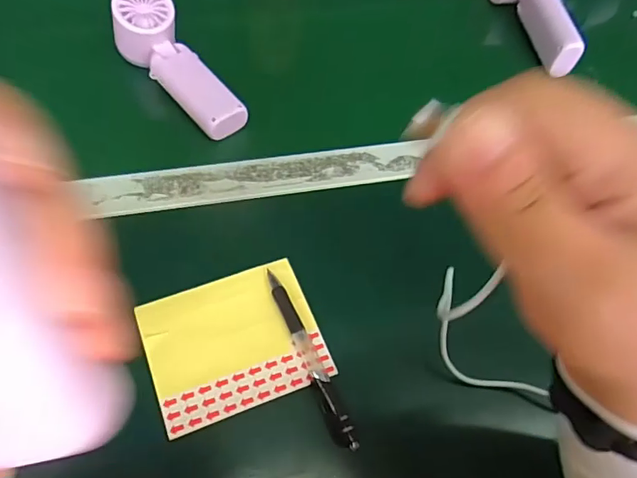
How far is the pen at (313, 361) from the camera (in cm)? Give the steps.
Opposite edges: (275, 275), (349, 450)
Real size across the line of sight ≈ 13.5 cm
Size in pixels = √((349 − 275)² + (450 − 275)²) = 190 px
Focal length ≈ 500 px
Distance = focal length × real size / size in pixels = 500 × 13.5 / 190 = 35.5 cm
